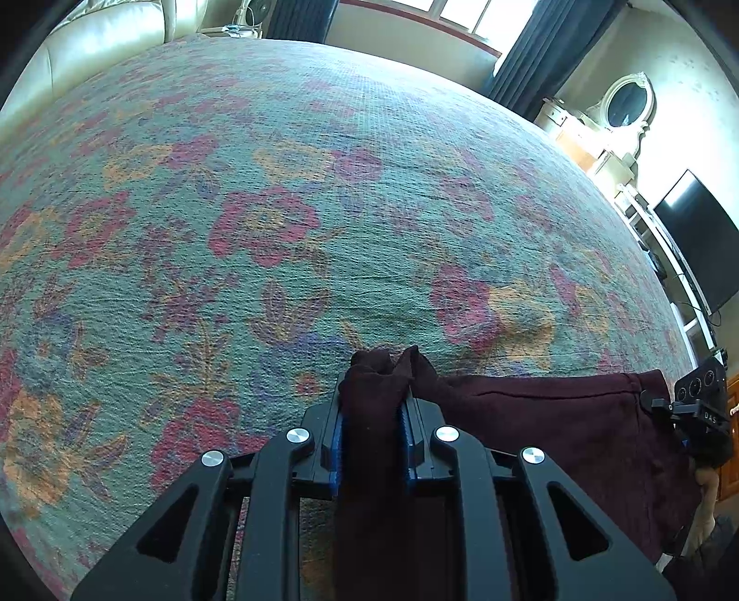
Query: At what distance from the camera does the spot at x=364, y=518 appear?
Result: ~8.9 centimetres.
Query: Distance, the teal bedspread seen at x=323, y=208 to the spot at x=368, y=546?
Result: ~18.1 centimetres.
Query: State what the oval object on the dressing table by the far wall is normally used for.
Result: Seeing one's reflection
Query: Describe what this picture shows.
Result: Black gripper jaws hold a dark maroon garment over a bed with a teal floral cover, while another gripper holds the garment at the right, in a bedroom with a window, a mirror and a TV.
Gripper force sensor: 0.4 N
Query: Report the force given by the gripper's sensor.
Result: The gripper force sensor reads 0.4 N.
Query: Let me know the depth of the dark maroon pants seen at x=554, y=425.
Result: ~13.8 centimetres.
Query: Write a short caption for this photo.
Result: Grippers handling dark clothing on a floral bed
